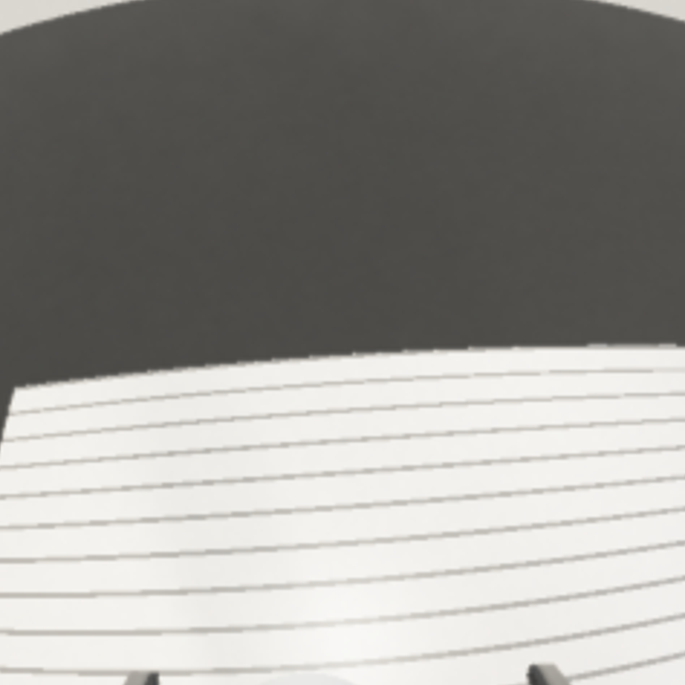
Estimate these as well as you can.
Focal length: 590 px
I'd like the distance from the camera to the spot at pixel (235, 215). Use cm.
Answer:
Roughly 162.9cm.
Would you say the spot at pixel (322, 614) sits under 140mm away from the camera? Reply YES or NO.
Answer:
NO
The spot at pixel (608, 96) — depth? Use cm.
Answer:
The depth is 240.0cm.
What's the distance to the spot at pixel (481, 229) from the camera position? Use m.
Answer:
About 1.596m from the camera.
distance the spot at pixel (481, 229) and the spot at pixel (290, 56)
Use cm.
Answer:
Close to 150.6cm.
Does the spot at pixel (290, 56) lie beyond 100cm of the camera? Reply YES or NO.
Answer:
YES
